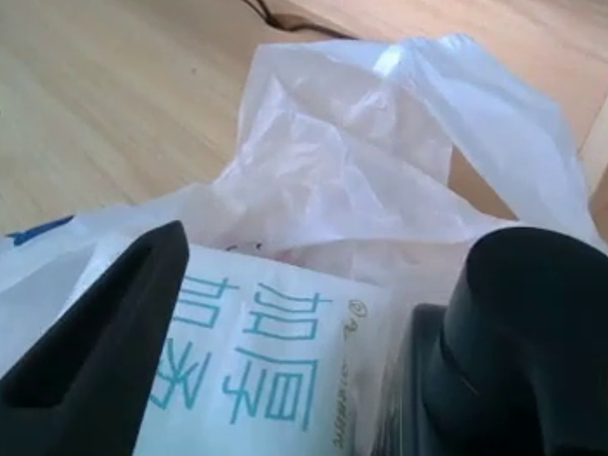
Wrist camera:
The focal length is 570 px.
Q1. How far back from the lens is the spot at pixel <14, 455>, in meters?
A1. About 0.069 m.

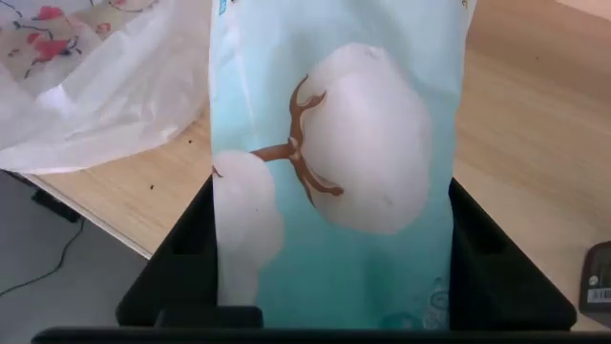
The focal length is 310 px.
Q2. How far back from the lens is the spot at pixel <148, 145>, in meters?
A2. About 0.288 m.

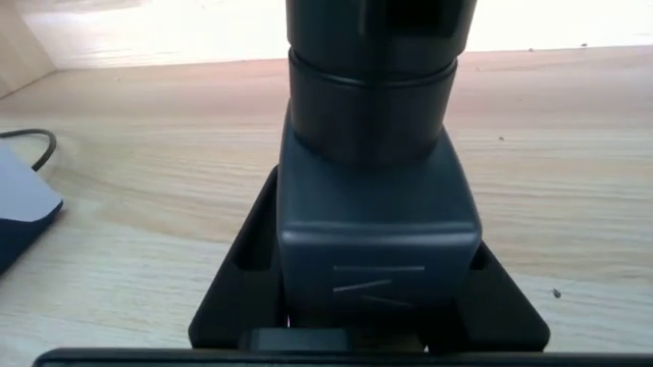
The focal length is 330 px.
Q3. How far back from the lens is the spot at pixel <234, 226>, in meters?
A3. About 0.212 m.

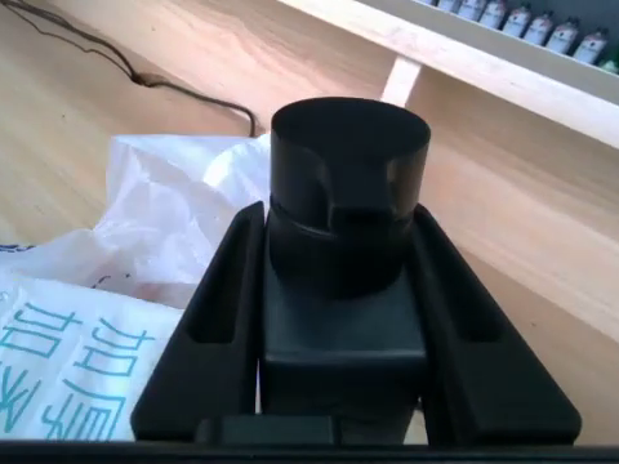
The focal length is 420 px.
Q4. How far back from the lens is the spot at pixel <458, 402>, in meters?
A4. About 0.070 m.

